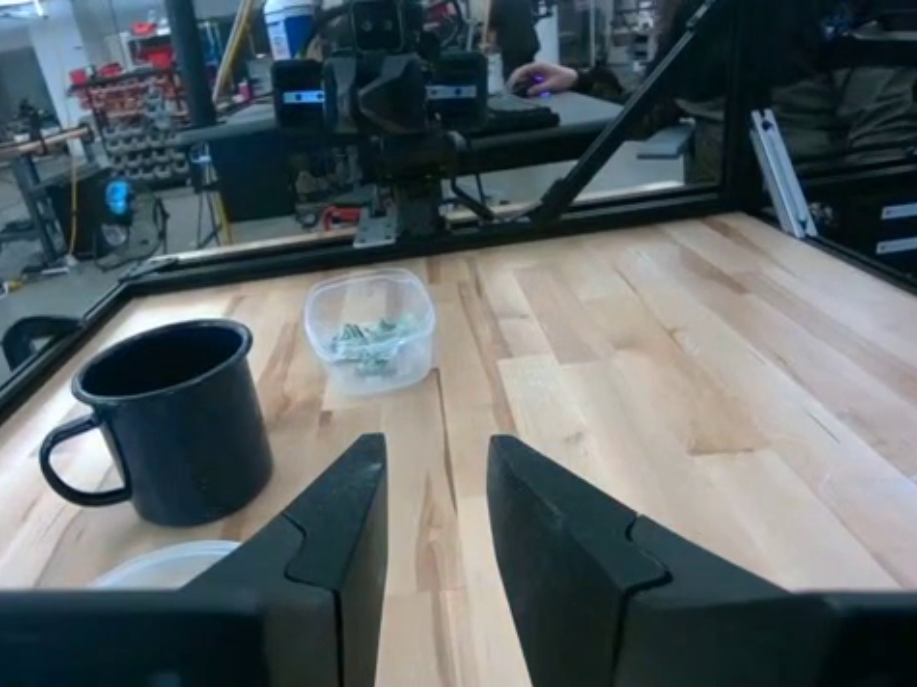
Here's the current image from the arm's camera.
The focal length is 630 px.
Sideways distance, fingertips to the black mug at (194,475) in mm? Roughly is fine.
It comes to 97 millimetres to the left.

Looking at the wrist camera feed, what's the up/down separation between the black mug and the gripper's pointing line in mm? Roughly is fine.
95 millimetres down relative to the gripper axis.

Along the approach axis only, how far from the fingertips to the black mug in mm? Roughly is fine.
I'd say 152 millimetres.

